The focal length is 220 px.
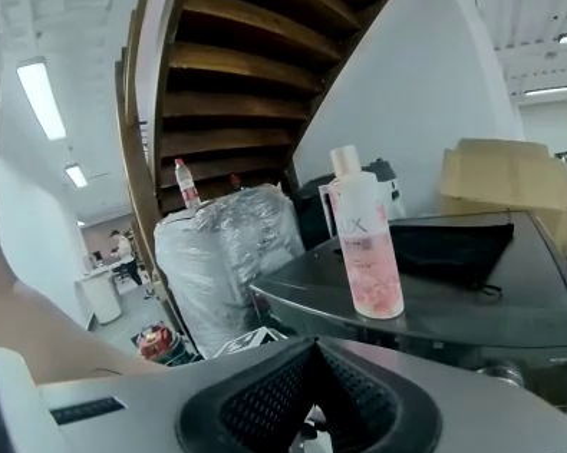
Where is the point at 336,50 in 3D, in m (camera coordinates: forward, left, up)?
(1.278, -0.331, 1.267)

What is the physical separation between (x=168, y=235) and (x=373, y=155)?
139.5 cm

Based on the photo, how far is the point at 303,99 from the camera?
1627 mm

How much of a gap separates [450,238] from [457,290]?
0.640 feet

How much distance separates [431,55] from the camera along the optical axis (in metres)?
0.948

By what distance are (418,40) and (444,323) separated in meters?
1.646

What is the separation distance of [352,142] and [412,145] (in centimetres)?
46.2

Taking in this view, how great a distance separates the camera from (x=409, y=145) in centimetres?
126.0

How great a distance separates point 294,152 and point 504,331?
2004mm

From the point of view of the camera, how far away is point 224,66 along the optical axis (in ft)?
3.322

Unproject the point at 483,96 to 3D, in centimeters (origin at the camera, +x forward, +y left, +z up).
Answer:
(84.4, -114.6, 80.1)

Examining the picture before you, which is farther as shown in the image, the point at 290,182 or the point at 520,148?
the point at 290,182

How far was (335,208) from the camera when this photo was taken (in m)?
0.250

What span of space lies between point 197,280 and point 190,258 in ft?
0.286

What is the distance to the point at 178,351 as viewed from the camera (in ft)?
3.998

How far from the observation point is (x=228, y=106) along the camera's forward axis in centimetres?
126.9

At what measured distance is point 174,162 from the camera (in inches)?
57.08

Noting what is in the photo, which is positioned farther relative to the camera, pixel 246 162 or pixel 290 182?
pixel 290 182

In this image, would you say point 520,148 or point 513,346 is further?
point 520,148

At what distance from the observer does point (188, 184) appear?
0.940 m

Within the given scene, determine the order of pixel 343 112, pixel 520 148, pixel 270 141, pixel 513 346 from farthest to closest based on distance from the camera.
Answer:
pixel 270 141 > pixel 343 112 > pixel 520 148 > pixel 513 346

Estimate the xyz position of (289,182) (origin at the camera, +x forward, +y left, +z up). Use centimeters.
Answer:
(216.2, -5.1, 43.9)

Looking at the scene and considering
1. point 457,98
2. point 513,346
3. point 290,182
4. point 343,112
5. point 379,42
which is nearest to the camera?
point 513,346
